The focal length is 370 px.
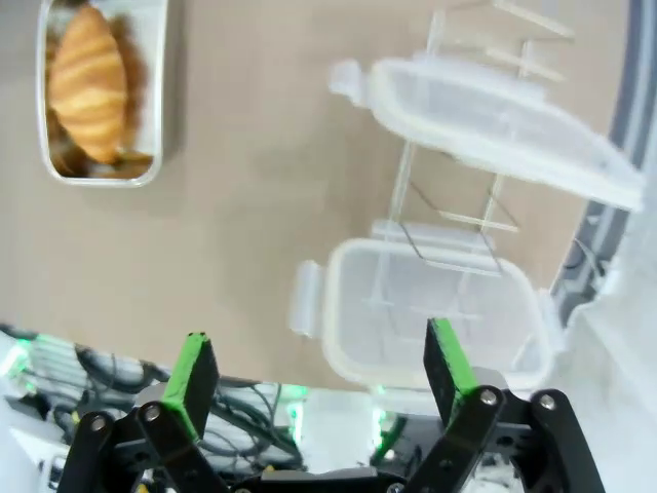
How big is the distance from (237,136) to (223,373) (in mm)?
281

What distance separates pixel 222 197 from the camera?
1.100ft

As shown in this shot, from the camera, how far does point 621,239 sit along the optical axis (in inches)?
52.06

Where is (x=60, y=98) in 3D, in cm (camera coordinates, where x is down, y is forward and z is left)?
(-12.7, 22.9, 22.3)

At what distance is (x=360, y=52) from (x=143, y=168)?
0.215m

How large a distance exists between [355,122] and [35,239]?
0.401 m

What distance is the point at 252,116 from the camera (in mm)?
303

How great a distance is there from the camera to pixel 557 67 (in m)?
0.276

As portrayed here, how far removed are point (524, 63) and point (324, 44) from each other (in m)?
0.180

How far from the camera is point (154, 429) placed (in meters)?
0.081

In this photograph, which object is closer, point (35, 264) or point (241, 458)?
point (35, 264)

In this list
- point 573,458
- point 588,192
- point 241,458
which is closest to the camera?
point 573,458

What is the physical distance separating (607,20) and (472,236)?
279mm

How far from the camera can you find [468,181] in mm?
329

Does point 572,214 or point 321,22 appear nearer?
point 321,22

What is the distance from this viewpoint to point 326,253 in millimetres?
361

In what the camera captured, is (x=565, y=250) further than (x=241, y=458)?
No

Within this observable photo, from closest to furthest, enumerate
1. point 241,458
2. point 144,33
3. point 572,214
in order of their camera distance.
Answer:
point 144,33 → point 572,214 → point 241,458

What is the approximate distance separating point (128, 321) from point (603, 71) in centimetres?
59.7

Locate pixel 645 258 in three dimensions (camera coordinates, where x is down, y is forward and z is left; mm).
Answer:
(19, 1150, -1280)

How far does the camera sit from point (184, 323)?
1.307 feet

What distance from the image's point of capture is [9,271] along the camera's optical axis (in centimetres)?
37.9

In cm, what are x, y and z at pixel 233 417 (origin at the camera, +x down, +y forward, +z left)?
(30.8, 64.1, 18.7)
